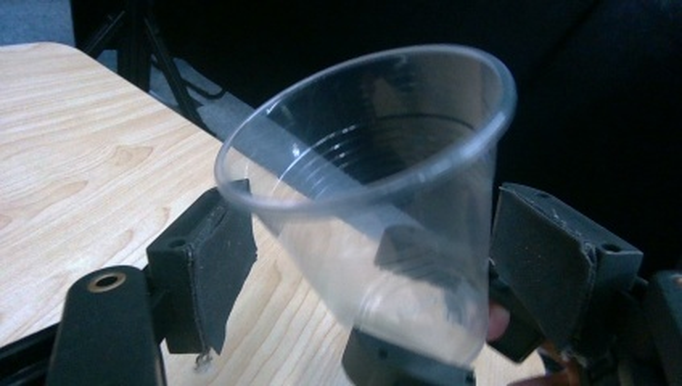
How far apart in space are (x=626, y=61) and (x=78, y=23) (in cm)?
149.5

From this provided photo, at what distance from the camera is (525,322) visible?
5.90 inches

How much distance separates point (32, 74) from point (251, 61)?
91.5 cm

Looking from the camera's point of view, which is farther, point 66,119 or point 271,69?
point 271,69

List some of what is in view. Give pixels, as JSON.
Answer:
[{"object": "cup", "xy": [378, 161]}]

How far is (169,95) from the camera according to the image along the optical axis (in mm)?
1329

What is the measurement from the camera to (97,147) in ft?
0.97

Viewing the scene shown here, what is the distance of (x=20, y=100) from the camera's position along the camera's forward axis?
29.8cm

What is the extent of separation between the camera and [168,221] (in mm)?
270

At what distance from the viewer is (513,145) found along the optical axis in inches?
35.81

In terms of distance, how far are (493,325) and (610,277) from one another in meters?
0.10

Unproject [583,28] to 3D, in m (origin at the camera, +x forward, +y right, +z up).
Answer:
(0.757, 0.534, 0.361)

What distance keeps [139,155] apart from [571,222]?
0.33 m

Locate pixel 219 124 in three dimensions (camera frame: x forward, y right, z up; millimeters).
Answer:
(1347, -464, 264)

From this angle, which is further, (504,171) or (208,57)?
(208,57)

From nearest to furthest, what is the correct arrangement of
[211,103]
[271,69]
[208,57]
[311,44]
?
[311,44], [271,69], [208,57], [211,103]

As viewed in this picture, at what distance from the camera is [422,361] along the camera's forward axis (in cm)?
10.5

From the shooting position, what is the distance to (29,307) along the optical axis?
0.635 ft
